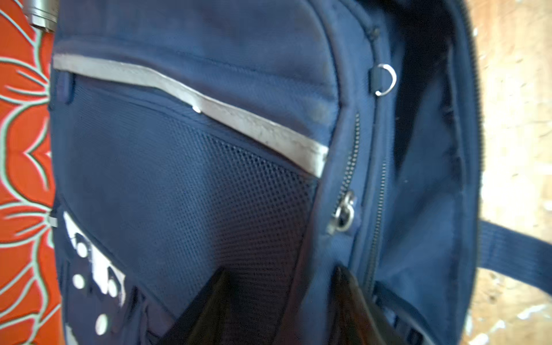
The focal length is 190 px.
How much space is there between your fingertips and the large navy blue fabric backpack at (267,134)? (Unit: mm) 66mm
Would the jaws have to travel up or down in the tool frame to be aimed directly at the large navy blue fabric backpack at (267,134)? up
